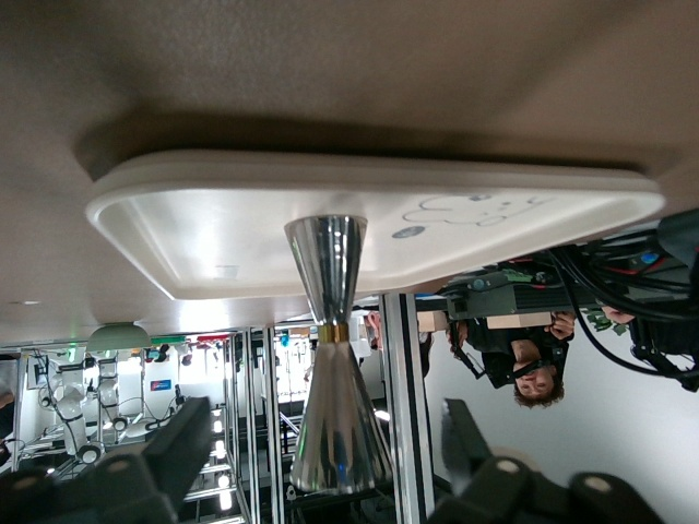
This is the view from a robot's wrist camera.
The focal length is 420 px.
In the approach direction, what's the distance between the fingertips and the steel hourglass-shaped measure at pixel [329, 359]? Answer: Roughly 1.3 inches ahead of the tips.
